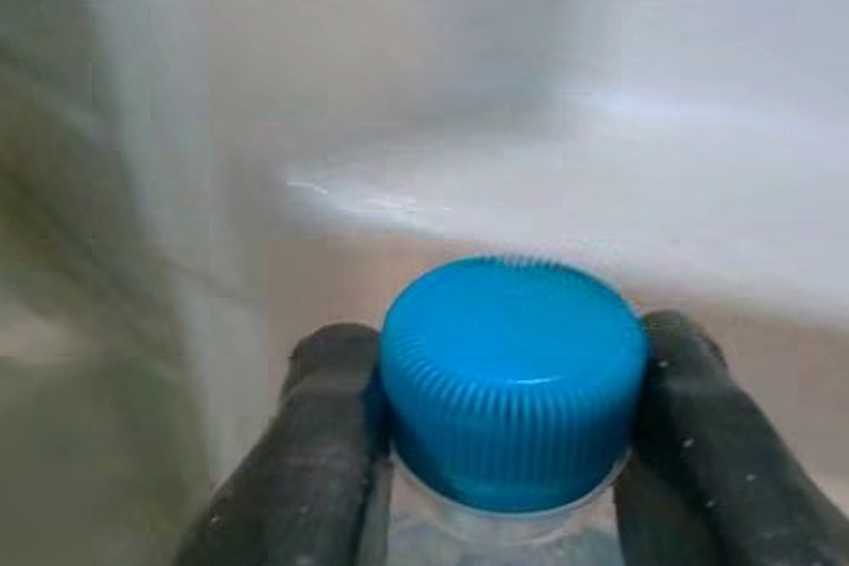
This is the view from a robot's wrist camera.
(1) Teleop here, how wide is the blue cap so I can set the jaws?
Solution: 28 mm
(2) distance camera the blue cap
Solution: 75 mm
